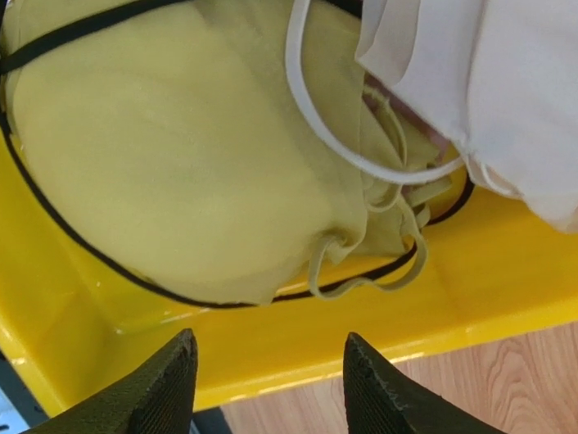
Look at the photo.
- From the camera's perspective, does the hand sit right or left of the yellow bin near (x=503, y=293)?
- left
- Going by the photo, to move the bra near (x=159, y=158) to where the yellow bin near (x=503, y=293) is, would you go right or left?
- right
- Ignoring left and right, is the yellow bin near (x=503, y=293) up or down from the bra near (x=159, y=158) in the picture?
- down
